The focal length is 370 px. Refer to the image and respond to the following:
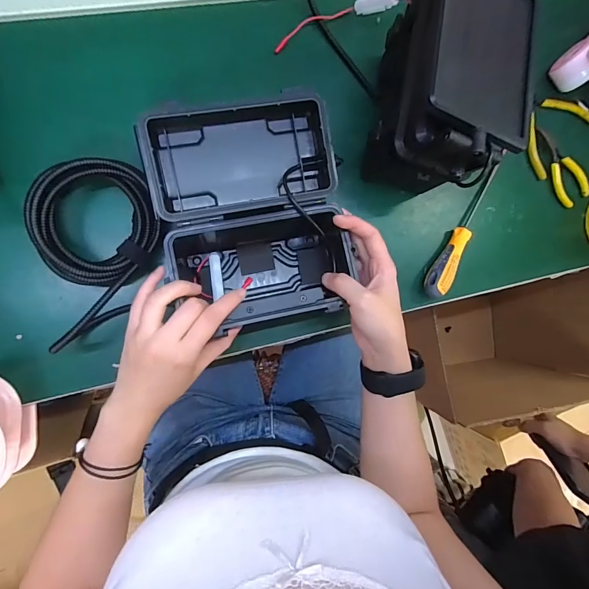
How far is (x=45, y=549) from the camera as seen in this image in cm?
33.0

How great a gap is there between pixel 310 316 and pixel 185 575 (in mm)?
287

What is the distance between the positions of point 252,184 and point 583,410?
3.722 ft

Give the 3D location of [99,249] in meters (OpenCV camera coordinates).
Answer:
(-0.226, -0.052, 0.431)

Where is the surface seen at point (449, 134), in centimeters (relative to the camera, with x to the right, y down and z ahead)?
(13.0, -13.5, 31.3)

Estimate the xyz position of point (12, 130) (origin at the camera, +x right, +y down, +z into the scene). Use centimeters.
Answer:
(-31.8, -18.5, 41.9)

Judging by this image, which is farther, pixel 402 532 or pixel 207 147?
pixel 207 147

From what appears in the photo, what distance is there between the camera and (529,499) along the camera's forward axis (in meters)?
0.49

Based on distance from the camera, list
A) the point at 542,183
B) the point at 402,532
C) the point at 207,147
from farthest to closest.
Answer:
the point at 542,183
the point at 207,147
the point at 402,532

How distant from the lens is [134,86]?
456 mm

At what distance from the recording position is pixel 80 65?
43.4 cm

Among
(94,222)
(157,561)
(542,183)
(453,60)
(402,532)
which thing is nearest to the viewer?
(157,561)

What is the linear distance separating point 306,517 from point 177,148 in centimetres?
34.2

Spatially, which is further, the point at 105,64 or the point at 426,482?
the point at 105,64

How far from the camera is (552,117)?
0.51 meters

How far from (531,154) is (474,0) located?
23.5 centimetres

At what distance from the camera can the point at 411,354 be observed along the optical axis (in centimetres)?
39.2

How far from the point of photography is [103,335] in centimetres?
42.3

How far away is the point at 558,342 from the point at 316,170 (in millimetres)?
966

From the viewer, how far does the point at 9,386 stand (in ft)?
1.27

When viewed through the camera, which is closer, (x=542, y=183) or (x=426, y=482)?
(x=426, y=482)

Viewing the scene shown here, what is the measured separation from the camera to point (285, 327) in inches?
17.61

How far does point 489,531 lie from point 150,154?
26.23 inches
